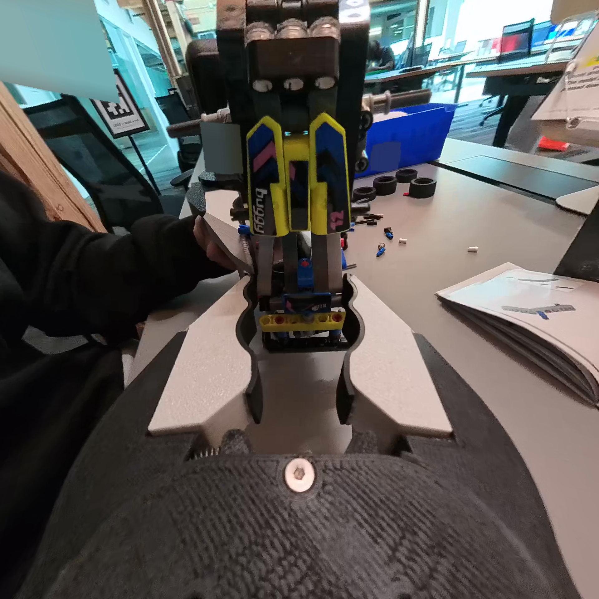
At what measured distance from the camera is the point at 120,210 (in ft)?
4.312

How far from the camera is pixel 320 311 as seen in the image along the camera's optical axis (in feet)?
0.417

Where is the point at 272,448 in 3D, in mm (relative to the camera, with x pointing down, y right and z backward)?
(104, -19, -176)

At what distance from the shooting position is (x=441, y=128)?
1.781 ft

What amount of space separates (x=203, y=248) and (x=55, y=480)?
211mm

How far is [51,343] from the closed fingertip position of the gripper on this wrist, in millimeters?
385

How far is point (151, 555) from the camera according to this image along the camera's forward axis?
0.131 feet

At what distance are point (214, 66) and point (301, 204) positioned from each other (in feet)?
0.511

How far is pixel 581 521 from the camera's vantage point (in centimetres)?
12.9

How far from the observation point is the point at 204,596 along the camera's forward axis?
3.7 cm

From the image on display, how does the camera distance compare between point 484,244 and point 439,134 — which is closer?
point 484,244

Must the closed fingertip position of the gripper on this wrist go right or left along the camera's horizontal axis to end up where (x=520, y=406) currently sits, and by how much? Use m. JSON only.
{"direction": "right", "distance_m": 0.152}

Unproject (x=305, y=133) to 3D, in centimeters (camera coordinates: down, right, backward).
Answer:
(-6.2, 0.2, -9.3)

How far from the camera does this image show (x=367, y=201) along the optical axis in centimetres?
46.3

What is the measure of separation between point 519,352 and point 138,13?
7.726 meters

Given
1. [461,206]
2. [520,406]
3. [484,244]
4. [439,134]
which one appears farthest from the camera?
[439,134]

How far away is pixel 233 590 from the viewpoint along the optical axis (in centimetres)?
3.7

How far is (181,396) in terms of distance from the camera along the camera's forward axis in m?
0.068

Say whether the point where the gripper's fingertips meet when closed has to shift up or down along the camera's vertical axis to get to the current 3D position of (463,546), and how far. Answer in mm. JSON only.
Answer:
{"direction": "down", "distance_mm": 55}

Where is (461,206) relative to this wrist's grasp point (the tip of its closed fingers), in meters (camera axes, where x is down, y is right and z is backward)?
(-0.134, 0.260, -0.249)

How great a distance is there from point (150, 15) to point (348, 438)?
5.668m

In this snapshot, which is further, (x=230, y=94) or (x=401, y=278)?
(x=401, y=278)

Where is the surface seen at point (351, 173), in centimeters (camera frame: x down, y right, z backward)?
(-4.7, 1.9, -9.4)

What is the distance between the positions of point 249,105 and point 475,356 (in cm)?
23.1

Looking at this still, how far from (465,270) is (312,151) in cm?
27.3

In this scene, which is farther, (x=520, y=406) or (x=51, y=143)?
(x=51, y=143)

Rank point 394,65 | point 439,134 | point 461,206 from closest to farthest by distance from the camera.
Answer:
point 461,206
point 439,134
point 394,65
